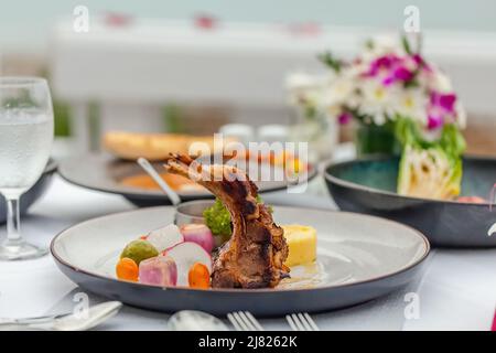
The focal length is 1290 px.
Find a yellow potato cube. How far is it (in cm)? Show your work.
Location: (300, 244)
Endpoints: (298, 224), (302, 264)
Span in pixels = √((302 - 298)² + (264 - 224)²) = 40 px
Actual span ≈ 3.2 cm
Distance from the camera = focal length · actual span / span in pixels = 1290 · 3.2 / 40 = 103.2 cm
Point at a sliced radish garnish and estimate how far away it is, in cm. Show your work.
Location: (189, 259)
Endpoints: (178, 266), (204, 249)
Span in pixels = √((204 - 178)² + (266 - 249)²) = 31 px
Actual span ≈ 2.4 cm
Distance from the camera = focal length · actual span / span in pixels = 1290 · 2.4 / 31 = 99.9 cm
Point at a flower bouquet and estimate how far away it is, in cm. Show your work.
Location: (394, 111)
Endpoints: (323, 54), (460, 164)
Span in pixels = √((460 - 323)² + (164 - 54)²) = 176 px
Actual span ≈ 18.9 cm
Distance from the camera = focal length · actual span / span in pixels = 1290 · 18.9 / 176 = 138.5 cm
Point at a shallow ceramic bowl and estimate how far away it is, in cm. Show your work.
Location: (309, 286)
Endpoints: (57, 263), (421, 263)
Span in pixels = 421 - 57 = 364 px
Actual span ≈ 29.1 cm
Distance from the camera = focal length · actual span / span in pixels = 1290 · 29.1 / 364 = 103.1 cm
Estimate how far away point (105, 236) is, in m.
1.083
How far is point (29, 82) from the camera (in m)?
1.084
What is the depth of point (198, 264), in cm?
96.8
